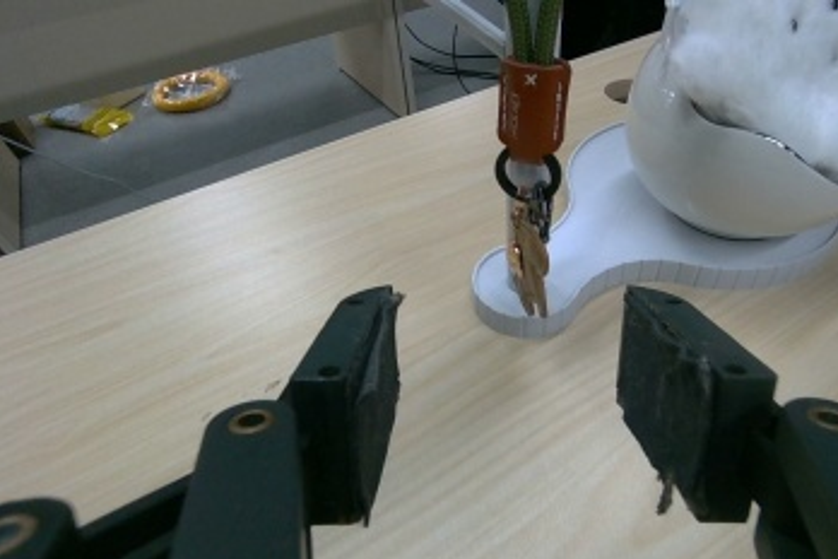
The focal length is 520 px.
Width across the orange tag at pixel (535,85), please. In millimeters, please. 24 millimeters
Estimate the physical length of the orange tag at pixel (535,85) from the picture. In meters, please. 0.037 meters
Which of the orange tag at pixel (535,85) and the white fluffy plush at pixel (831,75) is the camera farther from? The white fluffy plush
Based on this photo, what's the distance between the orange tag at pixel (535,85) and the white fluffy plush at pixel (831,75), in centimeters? 15.4 centimeters
